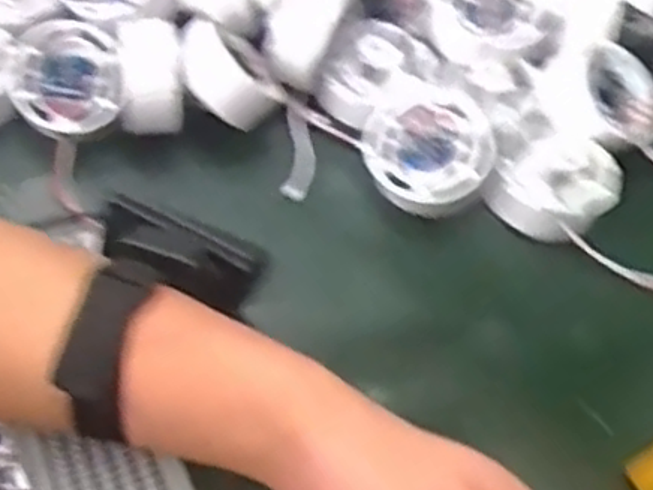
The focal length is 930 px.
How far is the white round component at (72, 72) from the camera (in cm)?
46.0
